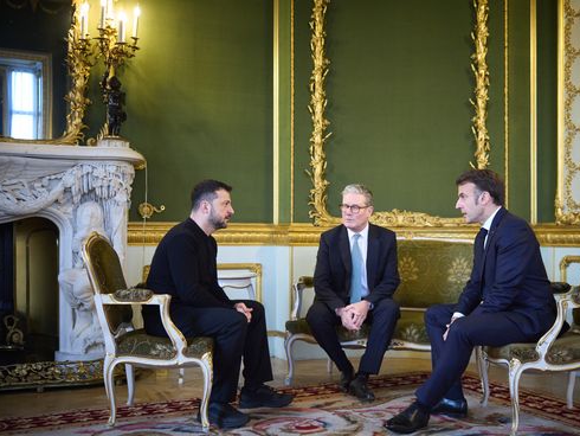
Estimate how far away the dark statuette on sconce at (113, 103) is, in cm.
511.1
